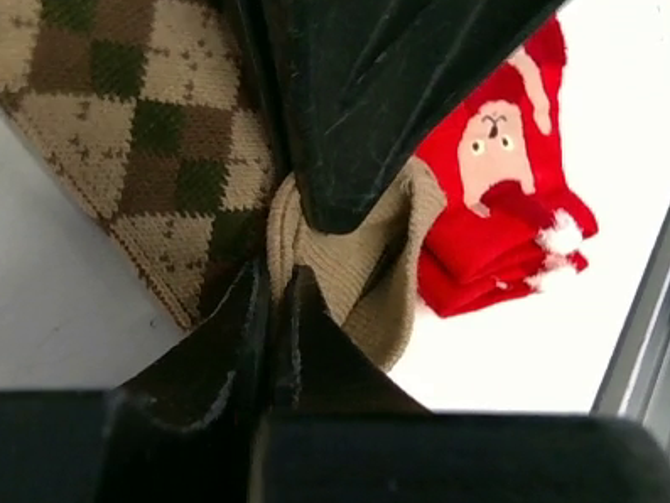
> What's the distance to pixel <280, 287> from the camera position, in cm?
Approximately 12.8 cm.
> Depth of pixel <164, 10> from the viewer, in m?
0.136 m from the camera.
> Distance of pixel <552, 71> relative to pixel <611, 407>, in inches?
Close to 5.3 in.
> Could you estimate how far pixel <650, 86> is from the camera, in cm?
About 31.8 cm from the camera.
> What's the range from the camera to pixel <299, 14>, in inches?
Its depth is about 4.3 in.
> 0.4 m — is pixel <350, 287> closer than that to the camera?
yes
